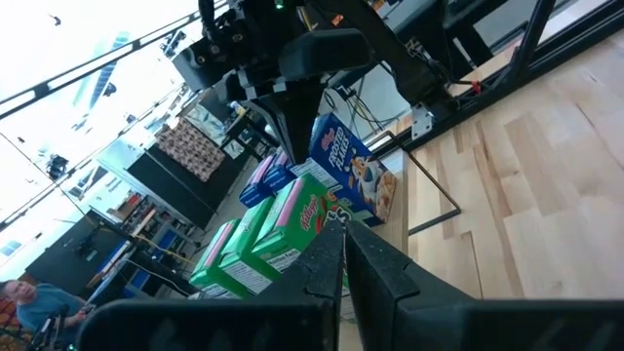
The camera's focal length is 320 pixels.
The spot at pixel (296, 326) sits 3.6 cm from the camera.
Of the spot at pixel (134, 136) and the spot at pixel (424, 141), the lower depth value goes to the spot at pixel (424, 141).
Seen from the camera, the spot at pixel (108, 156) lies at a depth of 500.4 cm.
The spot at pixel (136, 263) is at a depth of 300.1 cm.
